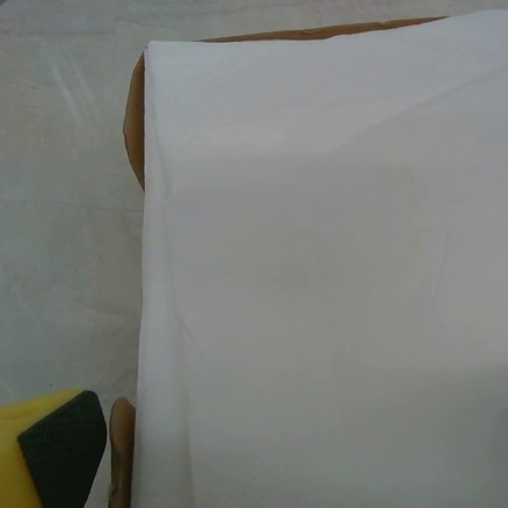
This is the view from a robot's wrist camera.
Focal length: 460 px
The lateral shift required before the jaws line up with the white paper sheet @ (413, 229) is 2.3 cm right.
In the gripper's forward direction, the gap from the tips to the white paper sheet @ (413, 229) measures 4.1 cm.
